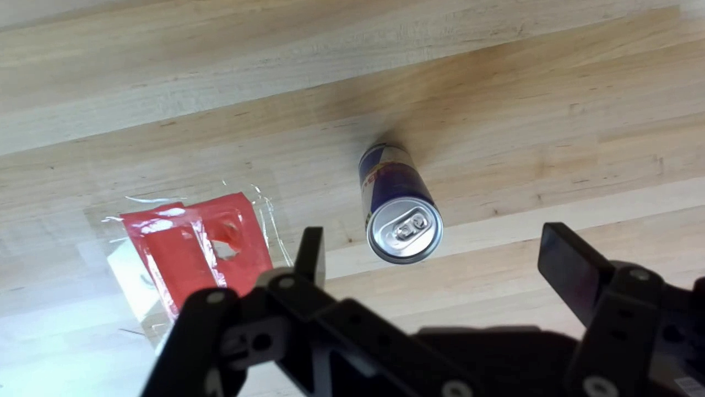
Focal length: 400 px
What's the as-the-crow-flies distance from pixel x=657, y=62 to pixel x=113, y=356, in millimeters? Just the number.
611
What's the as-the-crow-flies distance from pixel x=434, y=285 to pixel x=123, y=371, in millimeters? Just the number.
363
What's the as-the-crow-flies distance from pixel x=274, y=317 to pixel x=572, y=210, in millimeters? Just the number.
368
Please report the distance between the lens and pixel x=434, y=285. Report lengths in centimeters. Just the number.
42.6
